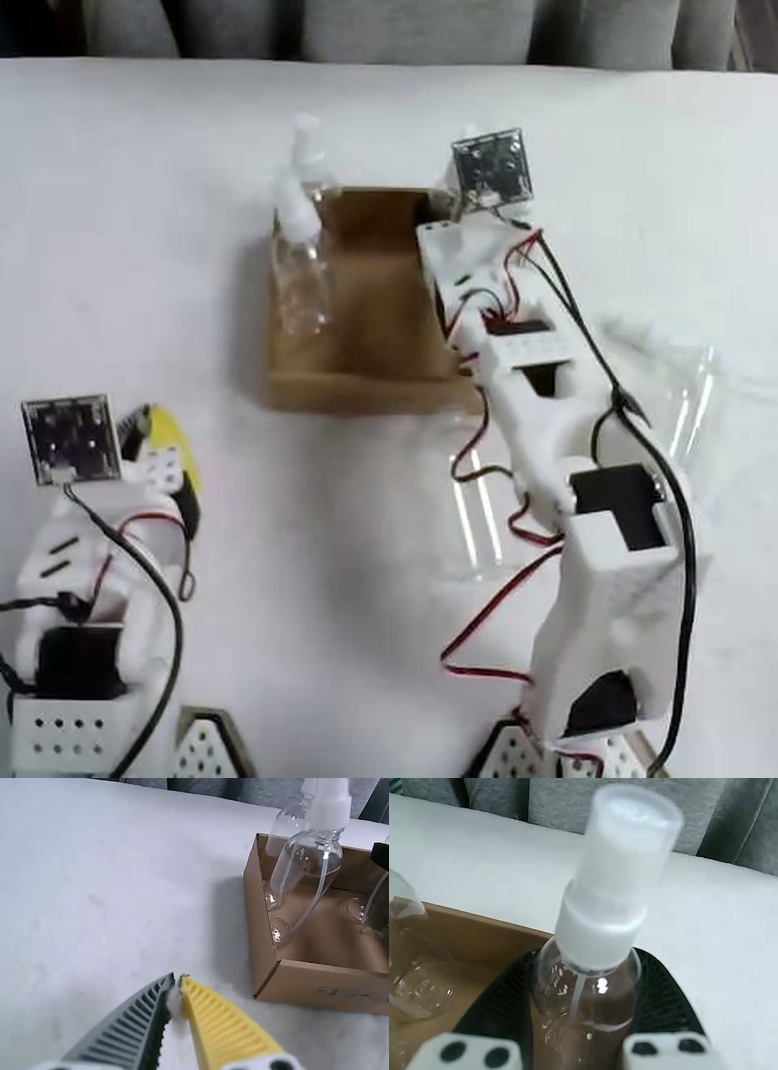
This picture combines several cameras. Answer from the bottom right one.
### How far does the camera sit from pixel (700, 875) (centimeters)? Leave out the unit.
25.4

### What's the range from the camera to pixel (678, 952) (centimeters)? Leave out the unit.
19.7

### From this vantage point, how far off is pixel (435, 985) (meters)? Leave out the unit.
0.171

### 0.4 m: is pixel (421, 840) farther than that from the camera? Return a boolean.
False

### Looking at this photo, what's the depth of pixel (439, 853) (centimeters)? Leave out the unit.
23.7

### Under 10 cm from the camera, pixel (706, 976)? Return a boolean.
False

